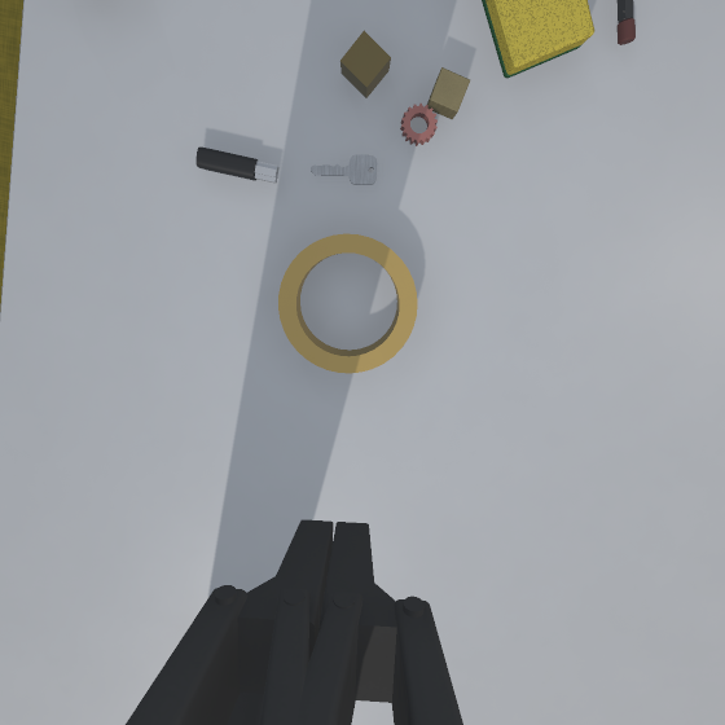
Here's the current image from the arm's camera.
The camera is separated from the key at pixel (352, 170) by 13.6 inches.
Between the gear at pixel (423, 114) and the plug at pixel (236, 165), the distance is 5.4 inches.
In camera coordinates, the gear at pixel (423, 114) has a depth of 13.0 inches.
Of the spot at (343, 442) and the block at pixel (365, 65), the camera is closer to the block at pixel (365, 65).
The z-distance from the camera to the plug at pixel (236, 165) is 13.1 inches.
